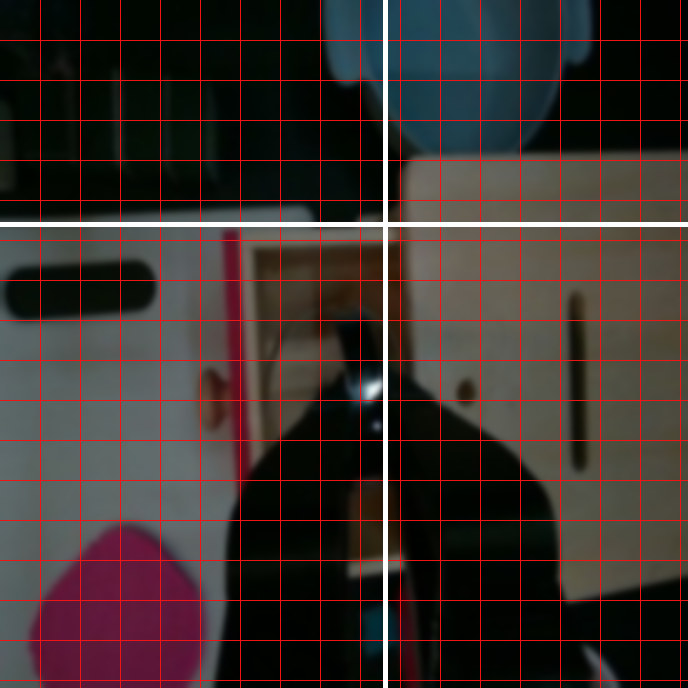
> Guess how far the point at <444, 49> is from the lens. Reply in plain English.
In this image, the depth of the point at <444, 49> is roughly 27.3 centimetres.
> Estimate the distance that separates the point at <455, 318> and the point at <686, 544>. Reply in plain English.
The vector from the point at <455, 318> to the point at <686, 544> has a length of 14.1 centimetres.
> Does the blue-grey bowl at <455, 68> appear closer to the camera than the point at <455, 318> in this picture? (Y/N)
N.
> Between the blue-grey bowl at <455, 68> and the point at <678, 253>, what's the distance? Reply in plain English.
The point at <678, 253> lies at a distance from the blue-grey bowl at <455, 68> of about 15.6 centimetres.
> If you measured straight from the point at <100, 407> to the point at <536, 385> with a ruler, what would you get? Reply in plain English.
The segment joining the point at <100, 407> and the point at <536, 385> has a length of 23.6 centimetres.
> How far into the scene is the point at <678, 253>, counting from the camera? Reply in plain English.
In this image, the depth of the point at <678, 253> is roughly 18.8 centimetres.
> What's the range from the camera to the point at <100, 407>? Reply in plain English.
Along the camera's viewing axis, the point at <100, 407> is 24.8 centimetres out.
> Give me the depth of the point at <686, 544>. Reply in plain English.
Along the camera's viewing axis, the point at <686, 544> is 19.5 centimetres out.
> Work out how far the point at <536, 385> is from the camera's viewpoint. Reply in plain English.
The estimated depth of the point at <536, 385> from the camera is 17.8 centimetres.
